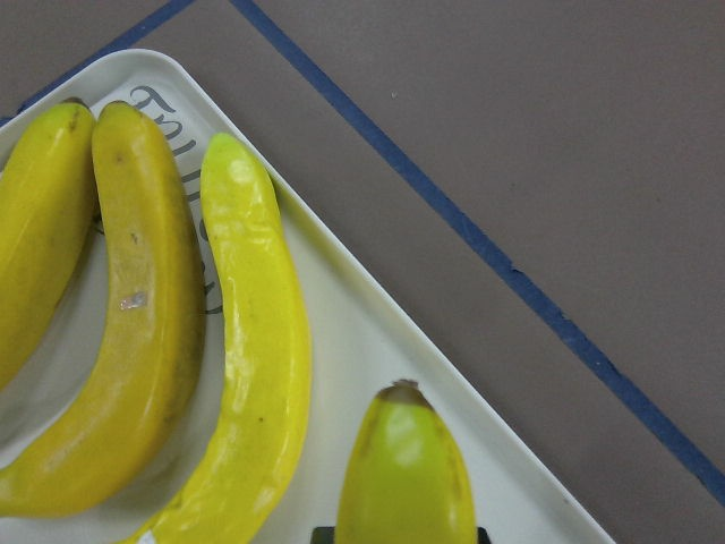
Input: Which of the glossy yellow curved banana seen at (406,476) and the surface at (433,329) is at the front, depth-wise?
Output: the glossy yellow curved banana seen at (406,476)
Input: In terms of distance to the camera, which is greater: the surface at (278,304) or the surface at (368,247)?
Output: the surface at (368,247)
Input: What's the straight distance from the surface at (278,304) over to the glossy yellow curved banana seen at (406,476)?
Output: ~10.9 centimeters
Input: distance from camera to the surface at (170,186)?
Output: ~24.0 centimeters
Input: the surface at (159,246) vs the surface at (296,53), which is further away
Output: the surface at (296,53)
Input: Please report the distance between the lens and the surface at (7,226).
Output: ~23.3 centimeters
Input: Based on this photo, what's the distance between the surface at (368,247) and the surface at (433,329)?
Output: ~5.1 centimeters
